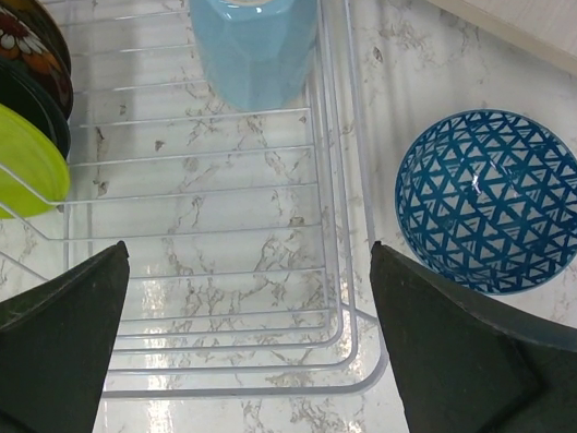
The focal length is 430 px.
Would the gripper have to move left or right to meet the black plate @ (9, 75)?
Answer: Left
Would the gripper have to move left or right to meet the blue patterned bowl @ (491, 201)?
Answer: Right
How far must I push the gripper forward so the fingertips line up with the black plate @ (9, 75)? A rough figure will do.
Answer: 14 cm
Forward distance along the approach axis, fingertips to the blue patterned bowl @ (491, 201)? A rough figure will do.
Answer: 12 cm
